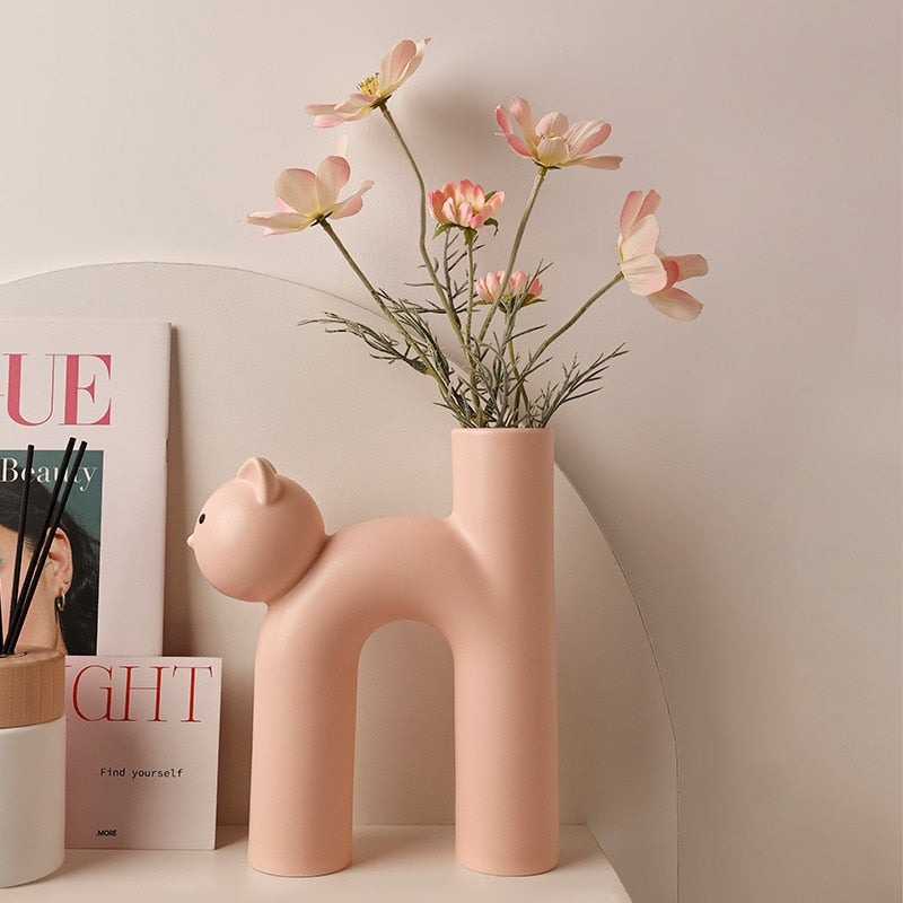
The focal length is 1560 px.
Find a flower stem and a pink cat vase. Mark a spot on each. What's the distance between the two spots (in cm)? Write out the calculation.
Flower stem: at (424, 252), depth ~ 80.9 cm
Pink cat vase: at (375, 592), depth ~ 76.9 cm
Difference across the image ~ 17.4 cm
Depth difference = 80.9 - 76.9 = 4.0 cm
Distance = sqrt(difference across the image**2 + depth difference**2) = sqrt(17.4**2 + 4.0**2) = 17.9 cm
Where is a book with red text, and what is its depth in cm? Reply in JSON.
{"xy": [142, 751], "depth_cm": 79.9}
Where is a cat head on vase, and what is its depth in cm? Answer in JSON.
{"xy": [257, 534], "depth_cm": 75.7}
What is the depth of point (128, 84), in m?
0.856
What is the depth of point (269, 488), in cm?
75.9
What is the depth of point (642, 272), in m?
0.761
